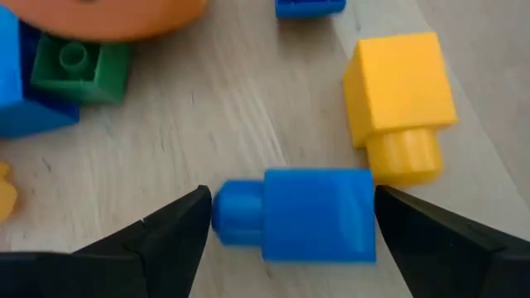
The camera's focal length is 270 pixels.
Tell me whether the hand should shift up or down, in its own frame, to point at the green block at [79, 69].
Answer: up
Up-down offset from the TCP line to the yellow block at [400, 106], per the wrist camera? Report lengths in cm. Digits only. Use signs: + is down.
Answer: -3.6
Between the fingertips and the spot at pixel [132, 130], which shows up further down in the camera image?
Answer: the fingertips
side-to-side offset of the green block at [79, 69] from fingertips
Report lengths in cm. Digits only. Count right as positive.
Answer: -9.6
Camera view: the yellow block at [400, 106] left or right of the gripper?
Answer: right
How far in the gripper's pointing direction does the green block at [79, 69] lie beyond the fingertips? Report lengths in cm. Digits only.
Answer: 3.1
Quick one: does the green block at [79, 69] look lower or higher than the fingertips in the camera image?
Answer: higher
